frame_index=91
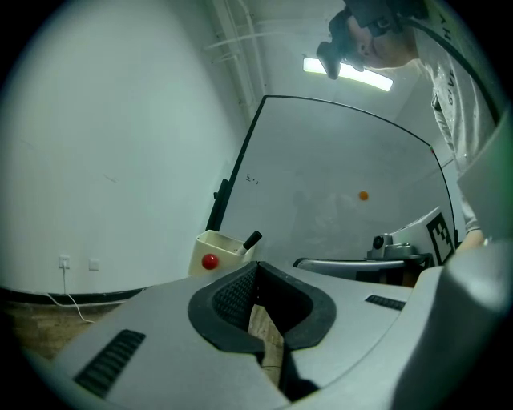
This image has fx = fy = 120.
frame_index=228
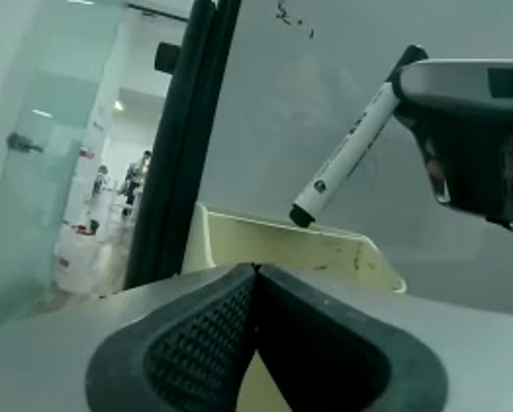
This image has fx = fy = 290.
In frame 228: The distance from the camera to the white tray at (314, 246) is 8.0 inches.
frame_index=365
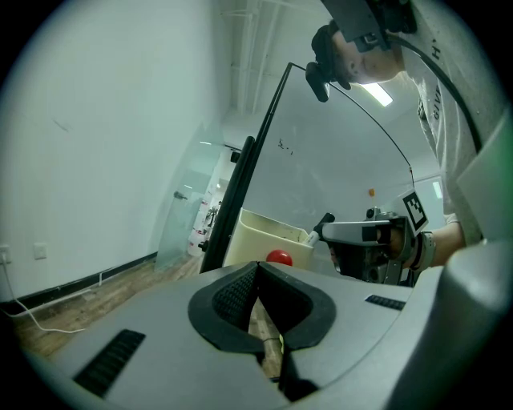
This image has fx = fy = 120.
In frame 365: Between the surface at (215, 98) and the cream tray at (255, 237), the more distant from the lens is the surface at (215, 98).
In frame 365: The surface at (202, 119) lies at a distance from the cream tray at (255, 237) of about 91.8 inches.
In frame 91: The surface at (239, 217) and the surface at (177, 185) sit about 56.0 inches from each other.
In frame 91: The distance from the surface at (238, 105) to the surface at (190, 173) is 79.4 inches.
